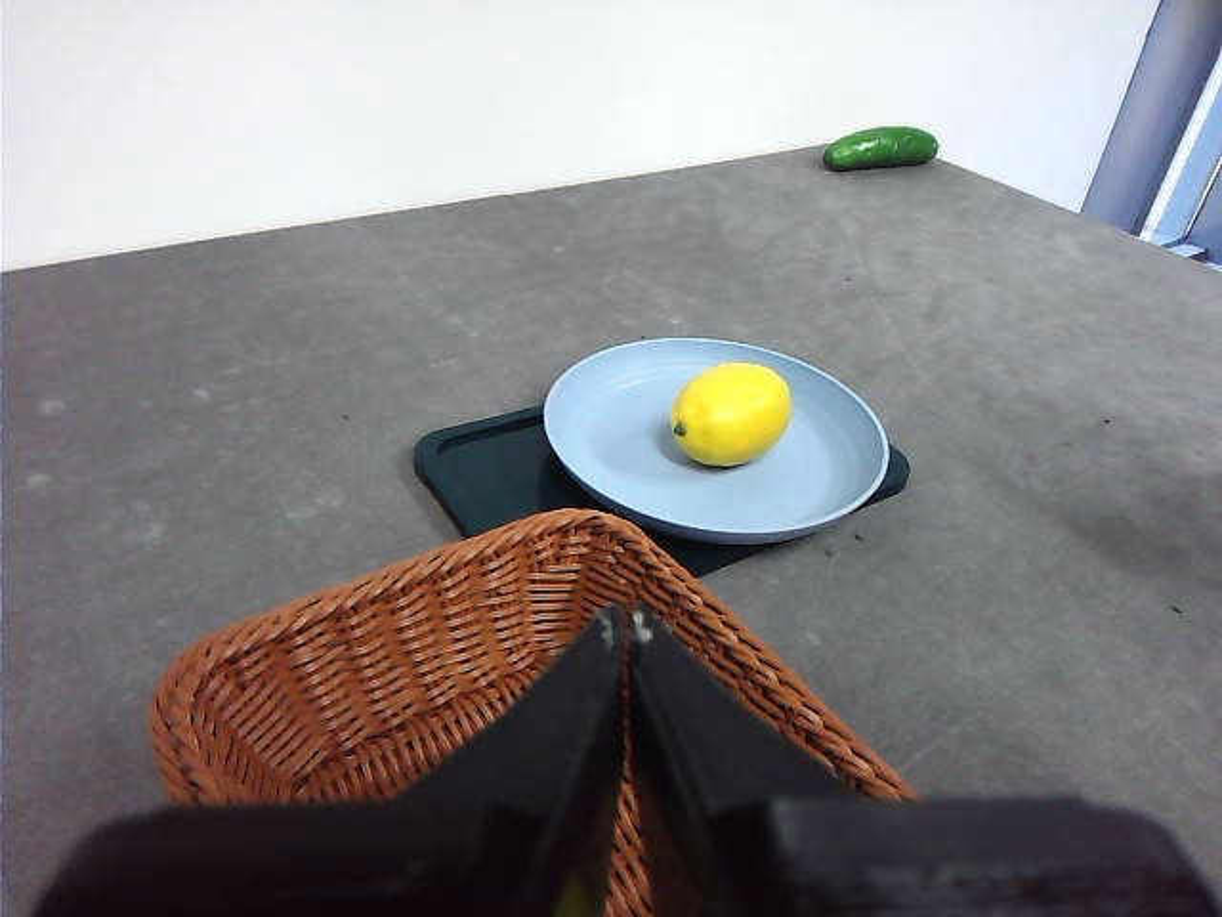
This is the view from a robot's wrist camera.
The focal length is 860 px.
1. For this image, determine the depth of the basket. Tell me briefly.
Depth: 34.3 centimetres.
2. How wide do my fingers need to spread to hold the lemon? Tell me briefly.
I'd estimate 7.0 centimetres.
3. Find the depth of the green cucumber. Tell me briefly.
Approximately 99.3 centimetres.
